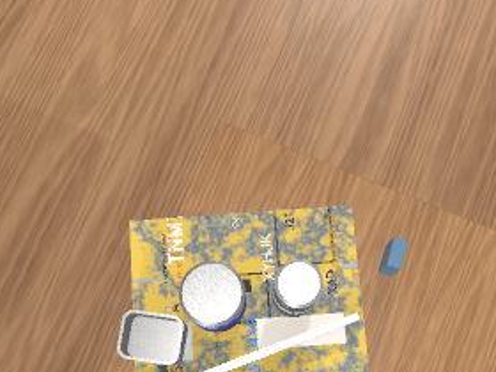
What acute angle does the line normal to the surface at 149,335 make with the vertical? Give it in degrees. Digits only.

0

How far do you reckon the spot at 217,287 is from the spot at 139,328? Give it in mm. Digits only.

152

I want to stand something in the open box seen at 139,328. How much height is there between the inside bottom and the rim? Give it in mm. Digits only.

51

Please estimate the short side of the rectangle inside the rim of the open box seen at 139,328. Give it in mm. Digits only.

50

